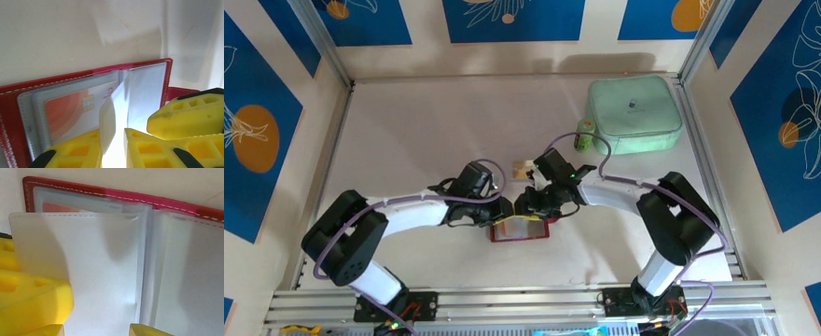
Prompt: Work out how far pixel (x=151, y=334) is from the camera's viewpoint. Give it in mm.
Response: 82

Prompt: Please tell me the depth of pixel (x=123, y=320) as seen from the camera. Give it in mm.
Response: 112

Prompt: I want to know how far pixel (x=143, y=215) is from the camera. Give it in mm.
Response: 96

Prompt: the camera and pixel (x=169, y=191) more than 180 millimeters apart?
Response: nope

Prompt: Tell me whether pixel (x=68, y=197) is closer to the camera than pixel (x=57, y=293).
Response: nope

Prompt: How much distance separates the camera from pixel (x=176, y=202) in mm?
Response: 93

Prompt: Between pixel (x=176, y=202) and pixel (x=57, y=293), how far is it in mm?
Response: 57

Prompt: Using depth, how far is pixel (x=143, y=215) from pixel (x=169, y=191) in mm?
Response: 13

